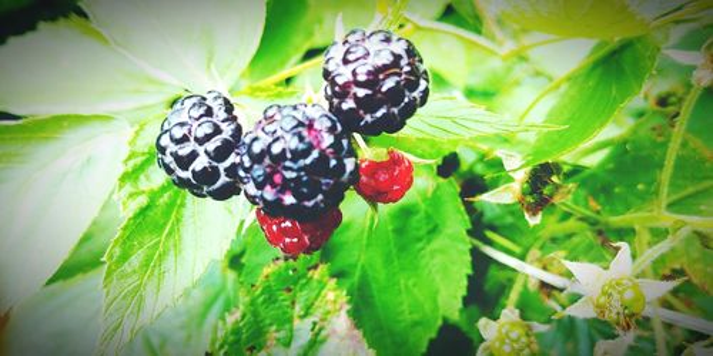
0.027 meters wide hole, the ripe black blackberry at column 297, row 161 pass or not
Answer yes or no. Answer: yes
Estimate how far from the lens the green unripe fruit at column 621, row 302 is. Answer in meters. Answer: 0.105 meters
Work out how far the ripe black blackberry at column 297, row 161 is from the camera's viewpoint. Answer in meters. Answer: 0.090 meters
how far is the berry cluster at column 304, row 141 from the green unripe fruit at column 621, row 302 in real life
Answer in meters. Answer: 0.047 meters
